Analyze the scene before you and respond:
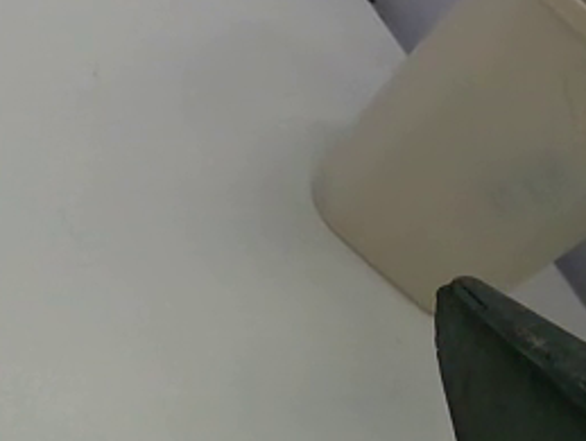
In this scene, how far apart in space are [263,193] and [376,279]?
11.3 cm

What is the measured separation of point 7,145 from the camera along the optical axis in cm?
56.9

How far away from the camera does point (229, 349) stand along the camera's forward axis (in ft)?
1.881

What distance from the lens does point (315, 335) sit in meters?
0.629

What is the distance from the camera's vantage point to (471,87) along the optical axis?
58.2cm

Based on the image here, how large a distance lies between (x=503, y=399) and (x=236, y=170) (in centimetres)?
58.3

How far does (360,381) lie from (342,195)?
0.140 metres

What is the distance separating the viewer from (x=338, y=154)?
27.10 inches

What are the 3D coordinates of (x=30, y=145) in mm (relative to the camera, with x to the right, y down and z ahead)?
(-176, -50, 580)

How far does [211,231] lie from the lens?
632 millimetres

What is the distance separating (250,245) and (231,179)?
6.4cm

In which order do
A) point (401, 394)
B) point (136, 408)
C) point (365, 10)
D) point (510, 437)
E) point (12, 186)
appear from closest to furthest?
1. point (510, 437)
2. point (136, 408)
3. point (12, 186)
4. point (401, 394)
5. point (365, 10)

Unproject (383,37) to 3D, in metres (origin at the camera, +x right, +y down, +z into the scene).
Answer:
(0.102, -0.209, 1.014)

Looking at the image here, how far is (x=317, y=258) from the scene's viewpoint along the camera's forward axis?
0.684 m

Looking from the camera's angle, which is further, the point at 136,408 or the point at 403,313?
the point at 403,313

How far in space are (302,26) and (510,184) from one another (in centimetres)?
37.5

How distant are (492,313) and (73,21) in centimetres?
63.1

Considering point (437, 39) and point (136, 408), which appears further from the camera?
point (437, 39)

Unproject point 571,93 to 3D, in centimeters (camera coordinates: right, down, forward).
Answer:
(17.2, -7.9, 56.0)

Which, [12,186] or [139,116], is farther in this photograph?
[139,116]

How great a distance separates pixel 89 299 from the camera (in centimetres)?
53.1

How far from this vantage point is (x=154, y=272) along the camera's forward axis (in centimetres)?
57.6

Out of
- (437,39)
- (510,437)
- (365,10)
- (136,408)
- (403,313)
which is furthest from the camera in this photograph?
(365,10)
